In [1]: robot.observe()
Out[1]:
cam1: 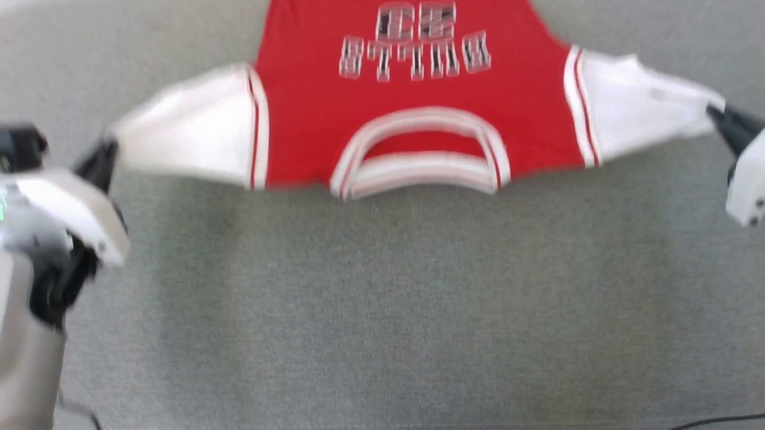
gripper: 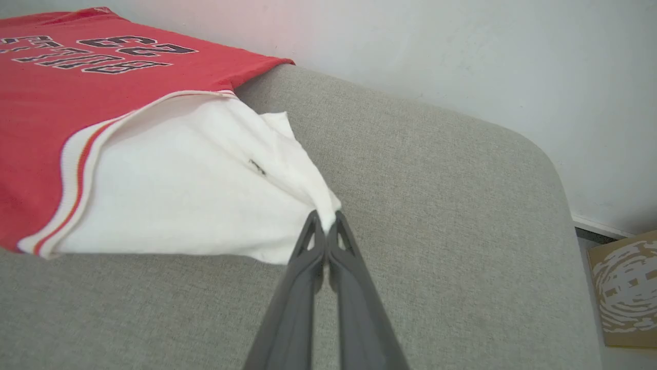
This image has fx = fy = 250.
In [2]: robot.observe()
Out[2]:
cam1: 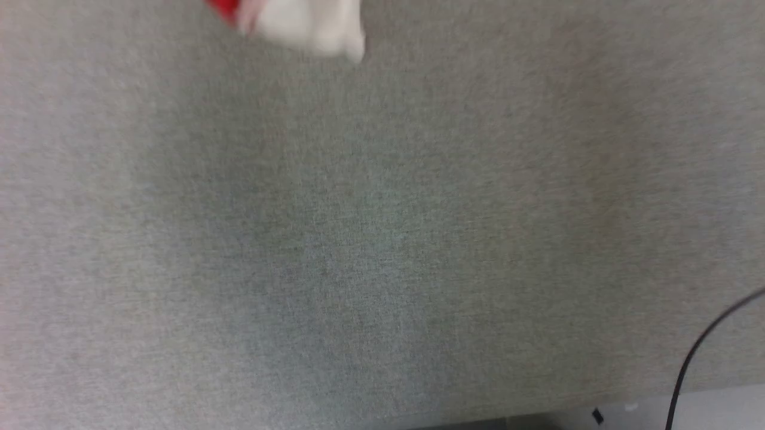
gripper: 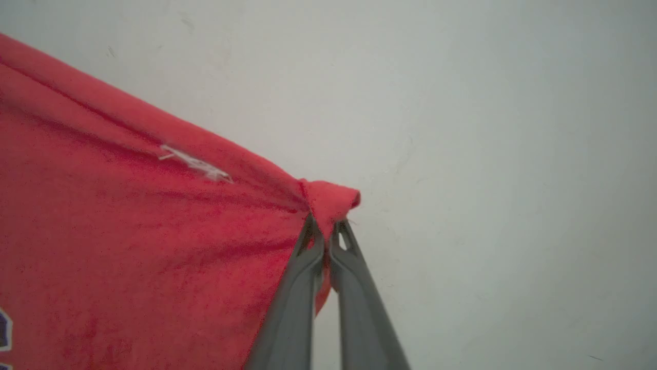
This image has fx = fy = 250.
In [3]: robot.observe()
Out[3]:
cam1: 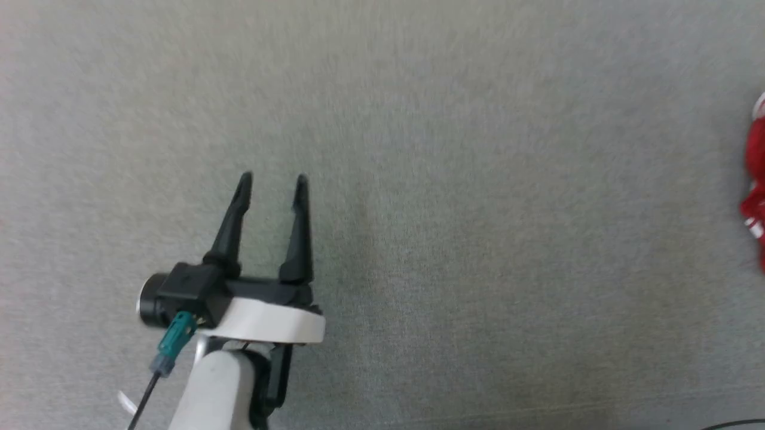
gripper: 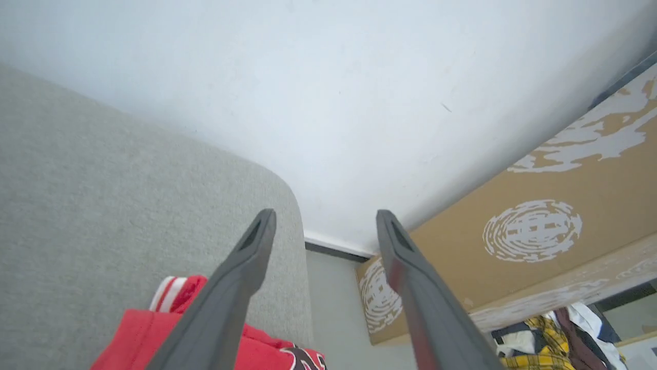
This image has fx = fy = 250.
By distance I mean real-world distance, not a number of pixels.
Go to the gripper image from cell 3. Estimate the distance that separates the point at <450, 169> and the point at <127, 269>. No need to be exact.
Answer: The distance is about 635 mm.
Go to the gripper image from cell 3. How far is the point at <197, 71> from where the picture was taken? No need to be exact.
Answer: It's about 409 mm away.
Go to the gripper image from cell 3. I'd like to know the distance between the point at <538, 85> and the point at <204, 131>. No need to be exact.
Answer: Around 663 mm.
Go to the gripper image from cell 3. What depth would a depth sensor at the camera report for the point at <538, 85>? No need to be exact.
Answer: Depth: 491 mm.
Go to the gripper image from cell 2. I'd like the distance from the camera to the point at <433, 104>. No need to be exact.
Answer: About 199 mm from the camera.
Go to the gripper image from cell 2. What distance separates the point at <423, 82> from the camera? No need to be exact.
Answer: I'd estimate 195 mm.
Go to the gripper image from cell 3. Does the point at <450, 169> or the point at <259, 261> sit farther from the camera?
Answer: The point at <450, 169>, I'd say.
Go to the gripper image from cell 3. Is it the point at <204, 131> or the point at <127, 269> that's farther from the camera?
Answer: The point at <204, 131> is the farther one.
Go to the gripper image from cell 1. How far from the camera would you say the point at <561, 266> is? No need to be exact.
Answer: That's 239 mm.
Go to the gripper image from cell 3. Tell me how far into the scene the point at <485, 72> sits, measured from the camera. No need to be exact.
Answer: 461 mm from the camera.
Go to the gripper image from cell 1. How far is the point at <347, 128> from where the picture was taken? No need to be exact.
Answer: Depth: 291 mm.
